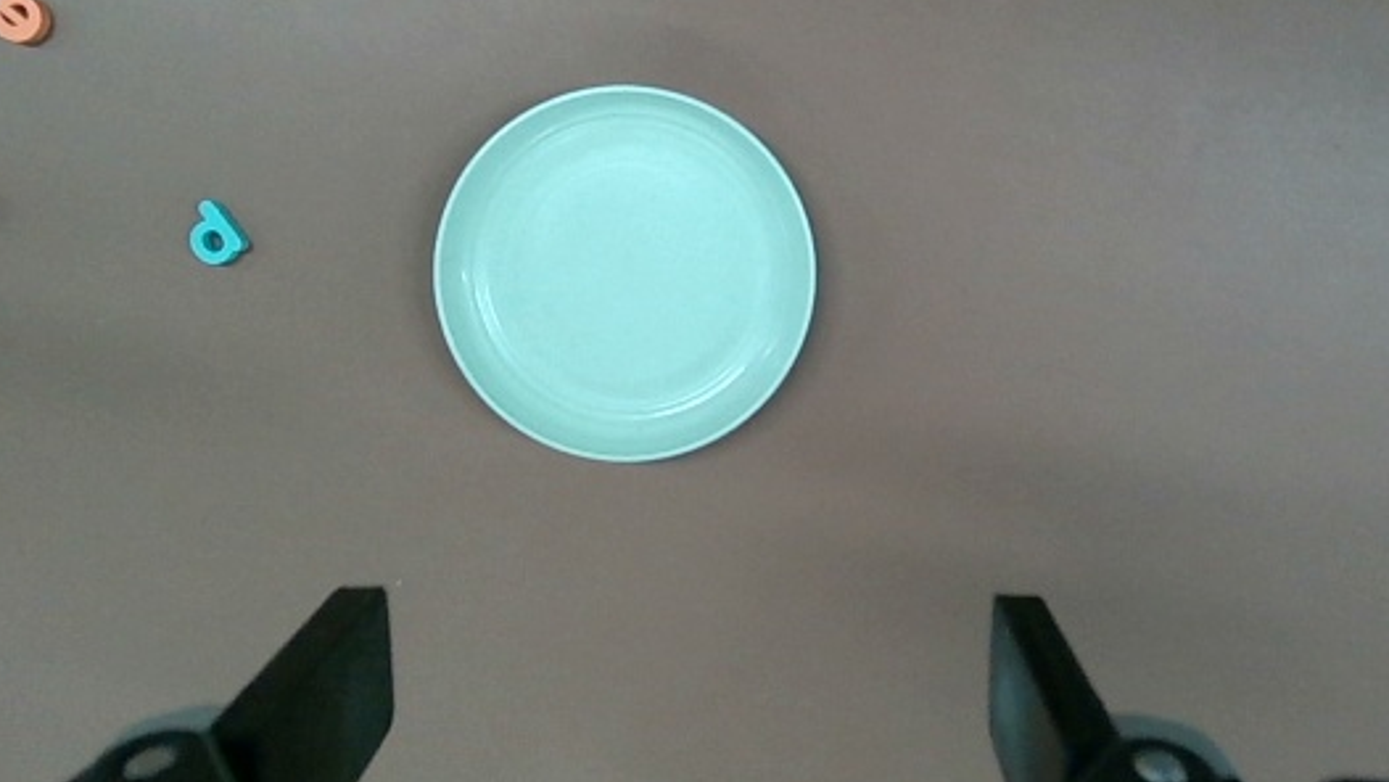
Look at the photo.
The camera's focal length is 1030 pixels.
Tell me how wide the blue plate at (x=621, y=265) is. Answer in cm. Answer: Roughly 19.9 centimeters.
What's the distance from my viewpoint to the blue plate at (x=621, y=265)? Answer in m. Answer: Roughly 0.554 meters.
